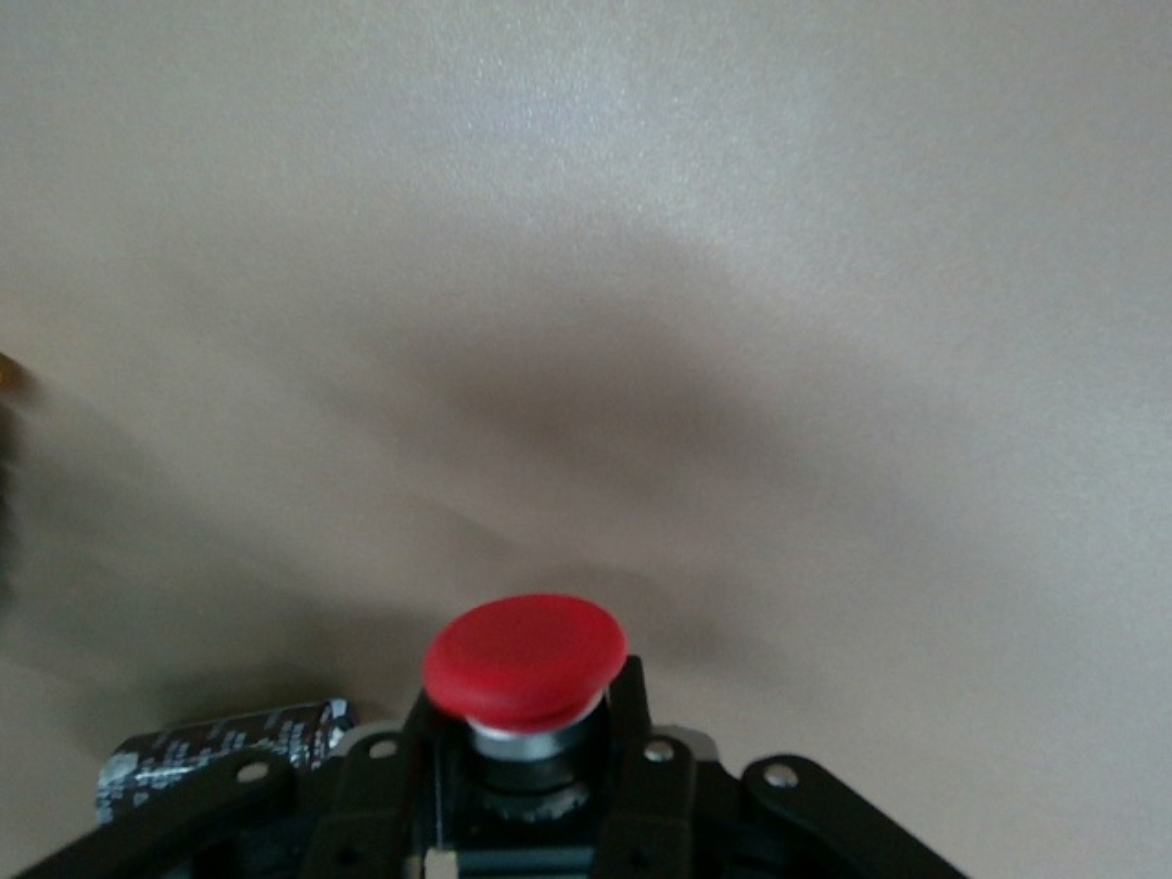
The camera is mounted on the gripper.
* **grip width for the red-capped button at <522, 663>:** 3.7 cm.
* **distance camera to the red-capped button at <522, 663>:** 12.7 cm.
